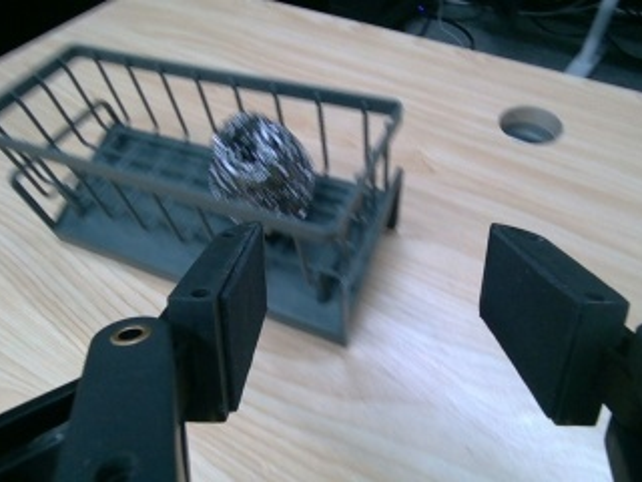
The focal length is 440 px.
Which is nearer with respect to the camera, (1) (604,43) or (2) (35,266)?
(2) (35,266)

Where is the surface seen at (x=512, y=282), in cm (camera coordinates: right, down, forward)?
(3.8, 0.8, 8.6)

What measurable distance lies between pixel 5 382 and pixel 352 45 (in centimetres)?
40.7

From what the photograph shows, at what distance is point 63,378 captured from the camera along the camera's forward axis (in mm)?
261

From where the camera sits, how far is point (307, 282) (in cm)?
25.2

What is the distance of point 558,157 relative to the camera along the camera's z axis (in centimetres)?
32.5

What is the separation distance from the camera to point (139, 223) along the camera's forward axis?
300 millimetres

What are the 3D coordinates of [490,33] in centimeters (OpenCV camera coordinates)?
(66.1, -80.9, 166.3)

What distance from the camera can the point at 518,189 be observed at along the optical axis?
31.0 centimetres

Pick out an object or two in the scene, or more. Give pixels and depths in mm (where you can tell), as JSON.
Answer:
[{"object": "steel wool", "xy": [259, 179], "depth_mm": 209}, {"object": "basket", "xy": [117, 165]}]

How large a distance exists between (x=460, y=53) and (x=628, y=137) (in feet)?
0.57

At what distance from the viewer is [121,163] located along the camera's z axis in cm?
32.0

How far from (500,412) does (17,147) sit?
0.29 m

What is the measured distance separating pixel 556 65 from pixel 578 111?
54.99 inches

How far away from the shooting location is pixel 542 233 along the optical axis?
0.28m

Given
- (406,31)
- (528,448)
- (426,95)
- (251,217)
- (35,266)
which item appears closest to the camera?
(251,217)

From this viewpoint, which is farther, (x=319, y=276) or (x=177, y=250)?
(x=177, y=250)

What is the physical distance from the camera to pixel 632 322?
0.24 meters
